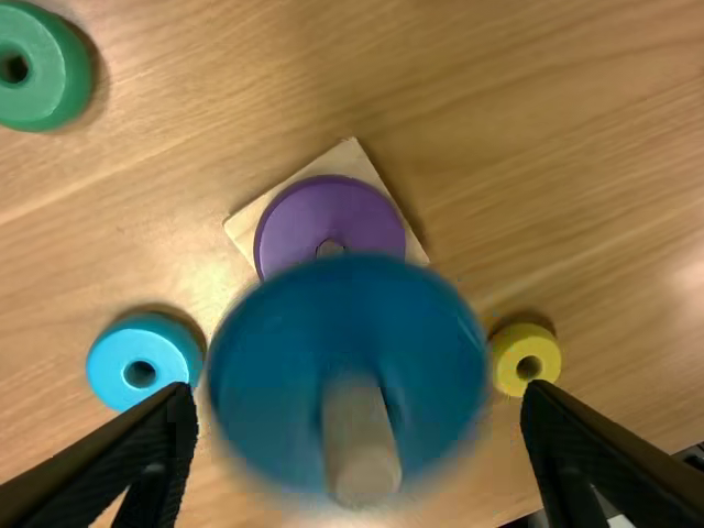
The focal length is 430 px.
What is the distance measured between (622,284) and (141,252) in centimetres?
30.2

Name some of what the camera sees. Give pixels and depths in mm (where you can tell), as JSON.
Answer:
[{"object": "dark green ring", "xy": [44, 72]}, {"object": "dark blue ring", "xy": [275, 364]}, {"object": "peg", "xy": [358, 447], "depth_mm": 81}, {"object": "purple ring", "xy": [330, 216]}]

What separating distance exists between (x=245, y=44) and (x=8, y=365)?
23.2 cm

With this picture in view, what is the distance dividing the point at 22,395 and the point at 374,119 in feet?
0.876

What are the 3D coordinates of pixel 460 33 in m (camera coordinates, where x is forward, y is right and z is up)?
(0.230, 0.056, 0.123)

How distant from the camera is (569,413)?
7.7cm

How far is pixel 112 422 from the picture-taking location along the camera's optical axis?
71mm

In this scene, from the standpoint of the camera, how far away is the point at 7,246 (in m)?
0.234

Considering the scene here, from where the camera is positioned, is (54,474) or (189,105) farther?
(189,105)

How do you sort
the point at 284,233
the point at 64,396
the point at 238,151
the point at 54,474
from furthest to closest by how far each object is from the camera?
the point at 64,396, the point at 238,151, the point at 284,233, the point at 54,474

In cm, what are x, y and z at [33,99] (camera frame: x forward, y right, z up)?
(20.0, -15.1, 7.6)

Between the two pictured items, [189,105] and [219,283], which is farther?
[219,283]

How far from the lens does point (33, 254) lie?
0.777 ft

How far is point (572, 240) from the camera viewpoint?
0.271 metres

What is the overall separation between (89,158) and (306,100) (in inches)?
4.69

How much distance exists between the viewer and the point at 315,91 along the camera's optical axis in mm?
230

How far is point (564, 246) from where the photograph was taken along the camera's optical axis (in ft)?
0.890

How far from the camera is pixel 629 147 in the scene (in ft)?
0.847
